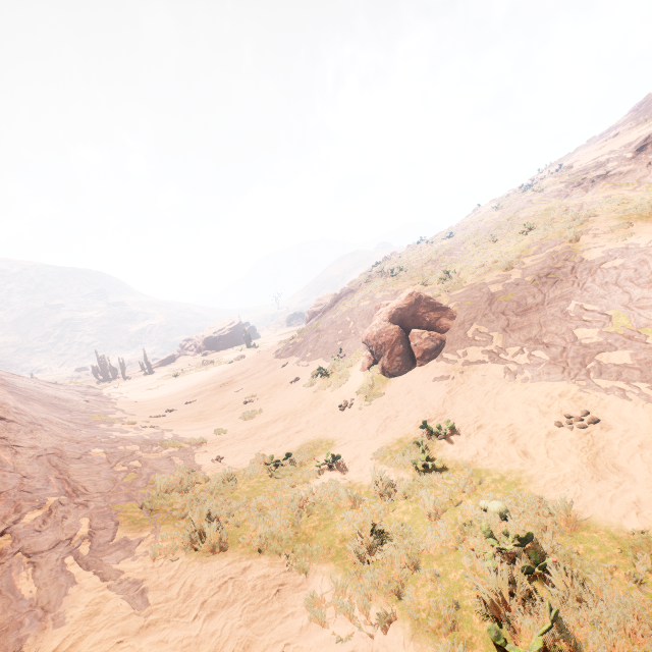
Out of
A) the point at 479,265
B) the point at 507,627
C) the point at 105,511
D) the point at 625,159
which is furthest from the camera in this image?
the point at 625,159

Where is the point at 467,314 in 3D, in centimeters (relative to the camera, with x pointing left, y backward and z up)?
(-546, -1262, 45)

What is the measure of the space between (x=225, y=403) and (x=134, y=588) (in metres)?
13.2

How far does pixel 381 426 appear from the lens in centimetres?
955

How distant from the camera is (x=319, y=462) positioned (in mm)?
8164

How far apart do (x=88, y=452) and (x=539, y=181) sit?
3046cm

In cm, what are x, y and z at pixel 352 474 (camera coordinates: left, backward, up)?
(-63, -759, -345)

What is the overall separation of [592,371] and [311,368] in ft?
42.0

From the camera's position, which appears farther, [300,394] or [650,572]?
[300,394]

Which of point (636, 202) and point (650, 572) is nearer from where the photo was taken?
point (650, 572)

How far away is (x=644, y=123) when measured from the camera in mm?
20031

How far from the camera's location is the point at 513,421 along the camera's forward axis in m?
7.52

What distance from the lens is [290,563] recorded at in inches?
201

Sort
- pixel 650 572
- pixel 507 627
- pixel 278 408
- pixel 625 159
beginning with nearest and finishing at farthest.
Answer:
1. pixel 507 627
2. pixel 650 572
3. pixel 278 408
4. pixel 625 159

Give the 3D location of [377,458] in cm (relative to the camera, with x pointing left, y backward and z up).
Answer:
(-124, -789, -322)

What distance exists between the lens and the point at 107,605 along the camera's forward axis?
14.3 feet

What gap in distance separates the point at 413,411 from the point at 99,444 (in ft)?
29.0

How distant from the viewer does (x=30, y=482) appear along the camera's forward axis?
6.27 m

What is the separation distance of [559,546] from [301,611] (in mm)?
3534

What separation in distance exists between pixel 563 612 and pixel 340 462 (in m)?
5.20

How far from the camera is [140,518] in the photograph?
241 inches

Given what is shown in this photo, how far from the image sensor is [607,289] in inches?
359

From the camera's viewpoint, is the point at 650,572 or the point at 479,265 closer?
the point at 650,572
